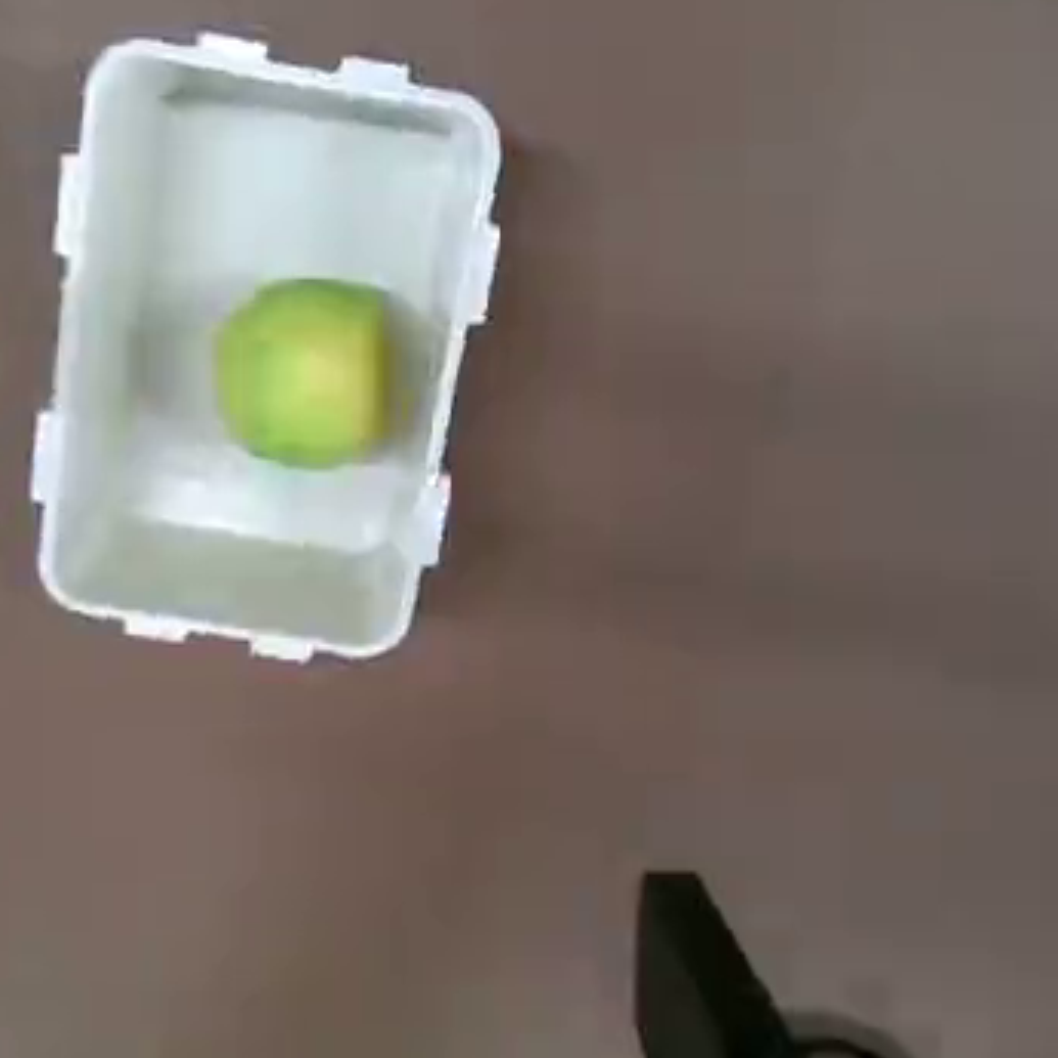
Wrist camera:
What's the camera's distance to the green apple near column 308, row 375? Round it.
Depth: 19 inches.
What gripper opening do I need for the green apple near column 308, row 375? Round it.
My estimate is 3 inches.
